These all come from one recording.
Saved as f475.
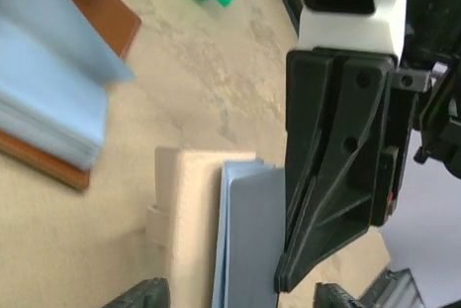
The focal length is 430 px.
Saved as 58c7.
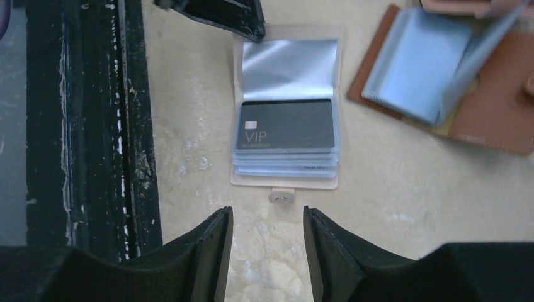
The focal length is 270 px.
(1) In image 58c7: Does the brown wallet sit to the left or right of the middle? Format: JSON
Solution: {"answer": "right"}
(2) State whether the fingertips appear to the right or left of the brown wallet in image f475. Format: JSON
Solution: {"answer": "right"}
